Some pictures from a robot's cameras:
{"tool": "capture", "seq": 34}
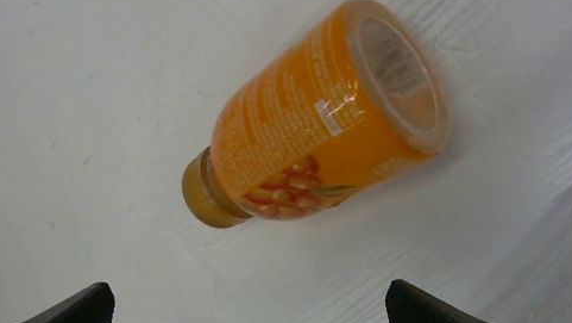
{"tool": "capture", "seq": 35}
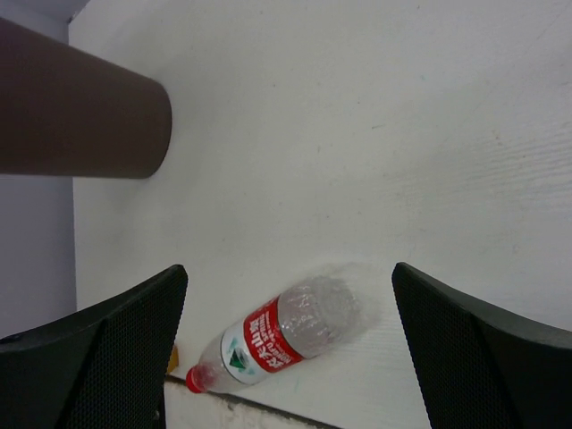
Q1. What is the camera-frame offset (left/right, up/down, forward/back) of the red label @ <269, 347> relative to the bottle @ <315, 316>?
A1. 3.8 cm left, 3.3 cm down, 2.0 cm forward

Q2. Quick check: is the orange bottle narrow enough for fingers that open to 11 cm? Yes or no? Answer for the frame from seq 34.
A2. yes

